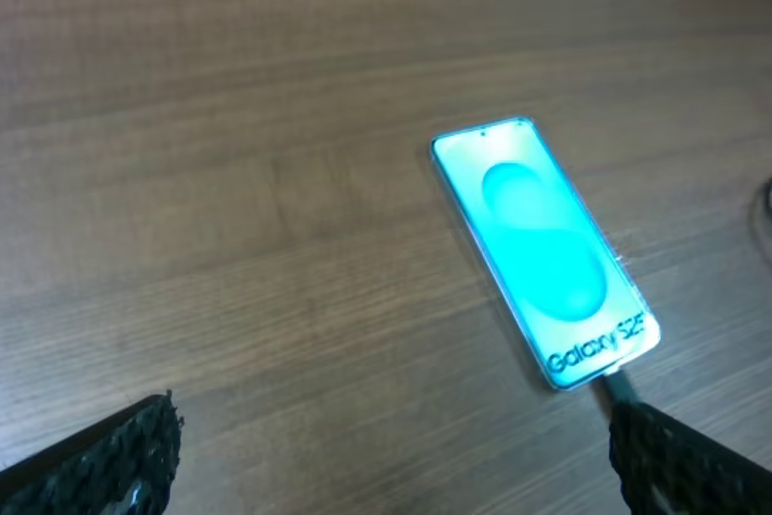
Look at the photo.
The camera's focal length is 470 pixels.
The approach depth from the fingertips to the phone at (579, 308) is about 5 inches.
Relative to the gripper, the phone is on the right.
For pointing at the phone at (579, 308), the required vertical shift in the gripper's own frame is down.
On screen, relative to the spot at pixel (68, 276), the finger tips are lower.
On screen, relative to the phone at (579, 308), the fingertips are lower.
